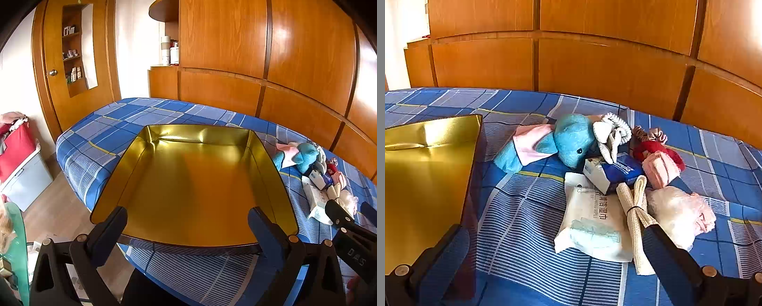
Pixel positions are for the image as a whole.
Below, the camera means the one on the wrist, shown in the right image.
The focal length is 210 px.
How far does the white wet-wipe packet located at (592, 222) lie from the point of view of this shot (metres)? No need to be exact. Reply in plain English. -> Approximately 0.21 metres.
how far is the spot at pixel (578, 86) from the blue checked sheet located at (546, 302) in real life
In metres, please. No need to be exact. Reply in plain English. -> 0.48 metres or so.
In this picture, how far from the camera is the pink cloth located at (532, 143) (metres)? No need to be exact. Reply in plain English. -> 0.27 metres from the camera.
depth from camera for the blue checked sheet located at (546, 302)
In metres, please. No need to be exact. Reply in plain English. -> About 0.16 metres.
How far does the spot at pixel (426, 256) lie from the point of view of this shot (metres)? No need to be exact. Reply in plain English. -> Around 0.06 metres.
